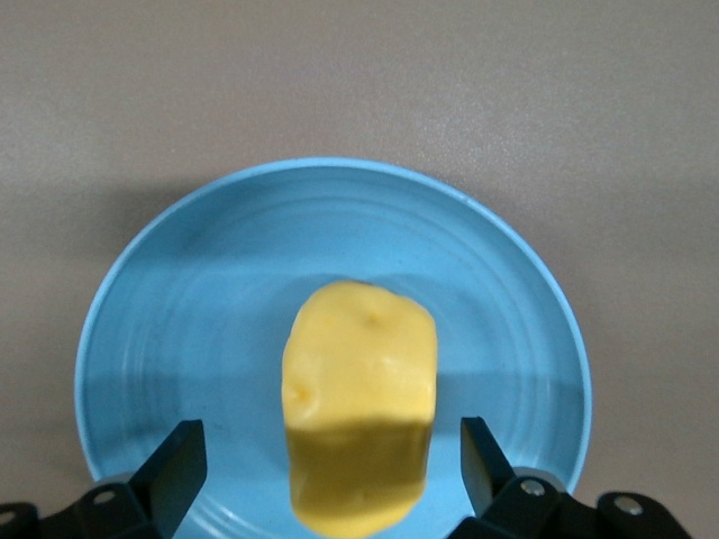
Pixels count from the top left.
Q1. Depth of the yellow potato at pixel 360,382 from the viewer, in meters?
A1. 0.146 meters

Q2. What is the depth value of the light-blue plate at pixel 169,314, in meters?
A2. 0.175 meters

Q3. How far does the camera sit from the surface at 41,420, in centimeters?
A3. 19.3 centimeters

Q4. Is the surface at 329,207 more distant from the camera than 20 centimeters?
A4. nope

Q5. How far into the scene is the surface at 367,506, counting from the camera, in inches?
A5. 6.1 inches

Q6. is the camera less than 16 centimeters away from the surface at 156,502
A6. yep

